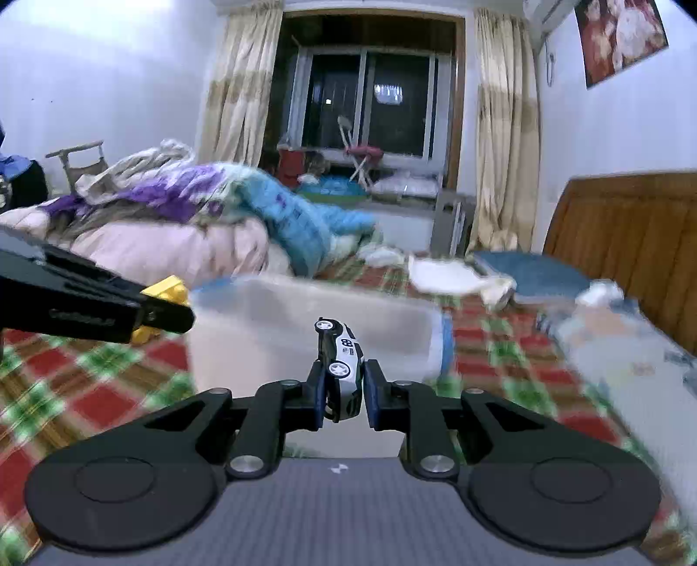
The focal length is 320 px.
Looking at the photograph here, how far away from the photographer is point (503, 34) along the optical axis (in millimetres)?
1535

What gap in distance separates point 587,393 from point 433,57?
2951 mm

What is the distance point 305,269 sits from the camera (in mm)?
810

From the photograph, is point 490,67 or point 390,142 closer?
point 490,67

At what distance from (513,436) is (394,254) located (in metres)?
1.25

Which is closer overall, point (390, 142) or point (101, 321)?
point (101, 321)

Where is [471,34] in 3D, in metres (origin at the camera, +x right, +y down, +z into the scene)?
(0.924, -1.850, 1.650)

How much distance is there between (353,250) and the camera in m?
1.39

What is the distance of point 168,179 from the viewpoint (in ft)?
2.04

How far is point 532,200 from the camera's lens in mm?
1843

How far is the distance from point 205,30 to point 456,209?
8.099 feet

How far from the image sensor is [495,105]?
1.70 meters

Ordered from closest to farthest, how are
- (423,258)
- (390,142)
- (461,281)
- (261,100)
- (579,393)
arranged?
(579,393)
(461,281)
(423,258)
(261,100)
(390,142)

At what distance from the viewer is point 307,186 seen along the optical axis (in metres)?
2.24

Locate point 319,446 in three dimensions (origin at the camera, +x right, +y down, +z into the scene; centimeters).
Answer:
(-2.4, 15.6, 30.3)

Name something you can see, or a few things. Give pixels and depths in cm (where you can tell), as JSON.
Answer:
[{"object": "bin", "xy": [309, 320]}, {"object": "toy car", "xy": [342, 370], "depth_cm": 12.8}]

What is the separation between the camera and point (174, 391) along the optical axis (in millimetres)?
375

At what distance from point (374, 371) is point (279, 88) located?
2947 mm
